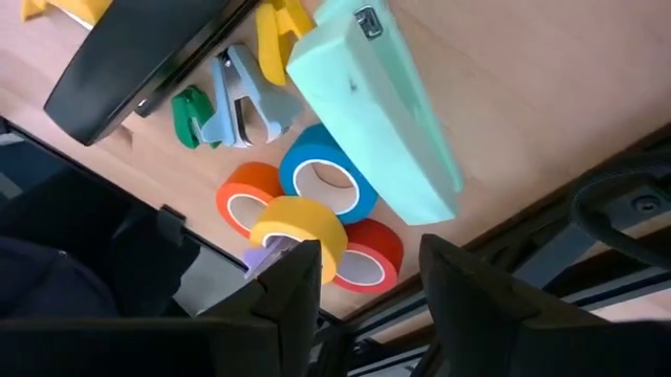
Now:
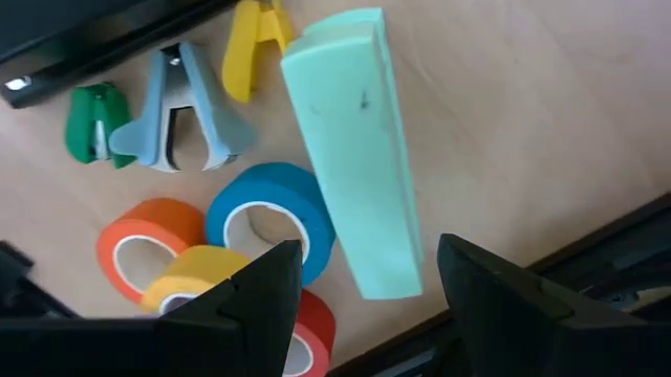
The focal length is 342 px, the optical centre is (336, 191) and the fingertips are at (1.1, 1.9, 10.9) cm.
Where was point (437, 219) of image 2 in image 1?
[468, 148]
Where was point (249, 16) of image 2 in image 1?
[267, 17]
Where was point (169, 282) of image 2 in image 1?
[264, 225]
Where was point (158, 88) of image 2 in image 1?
[222, 86]
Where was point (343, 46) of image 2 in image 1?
[324, 49]
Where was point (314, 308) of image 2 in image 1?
[377, 232]
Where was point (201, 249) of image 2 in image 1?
[282, 199]
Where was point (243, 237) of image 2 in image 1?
[310, 185]
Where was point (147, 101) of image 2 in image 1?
[218, 97]
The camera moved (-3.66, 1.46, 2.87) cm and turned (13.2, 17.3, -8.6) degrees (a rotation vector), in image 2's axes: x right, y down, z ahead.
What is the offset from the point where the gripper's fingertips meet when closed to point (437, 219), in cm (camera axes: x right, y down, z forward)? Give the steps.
In image 1: (468, 148)
Lens distortion: small
Corrected for the turn = (468, 148) rotated by (-13.2, -17.3, 8.6) degrees = (358, 239)
Shift in x = 358 - 437 = -79 px
Pixels from centre = 358 - 336 = 22 px
Depth = (focal length * move right - pixels from centre * move ahead) / shift = (342 * (-3.66) - 22 * 2.87) / (-79) = (-1251.72 - 63.14) / (-79) = -1314.86 / (-79) = 16.6 cm
Right of the camera = (x - centre x) * depth / focal length = (437 - 336) * 16.6 / 342 = 4.9 cm
Down from the camera = (y - centre y) * depth / focal length = (219 - 191) * 16.6 / 342 = 1.4 cm
Offset = (right, down, depth) - fingertips = (4.9, 1.4, 16.6) - (1.1, 1.9, 10.9) = (3.8, -0.5, 5.7) cm
Between the fingers? no
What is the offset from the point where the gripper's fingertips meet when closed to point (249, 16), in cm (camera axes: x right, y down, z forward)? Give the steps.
In image 1: (267, 17)
Lens distortion: small
Corrected for the turn = (267, 17) rotated by (-13.2, -17.3, 8.6) degrees = (184, 80)
Shift in x = 184 - 249 = -65 px
Pixels from centre = 184 - 336 = -152 px
Depth = (focal length * move right - pixels from centre * move ahead) / shift = (342 * (-3.66) - (-152) * 2.87) / (-65) = (-1251.72 - (-436.24)) / (-65) = -815.48 / (-65) = 12.5 cm
Right of the camera = (x - centre x) * depth / focal length = (249 - 336) * 12.5 / 342 = -3.2 cm
Down from the camera = (y - centre y) * depth / focal length = (16 - 191) * 12.5 / 342 = -6.4 cm
Offset = (right, down, depth) - fingertips = (-3.2, -6.4, 12.5) - (1.1, 1.9, 10.9) = (-4.3, -8.3, 1.6) cm
Between the fingers? no
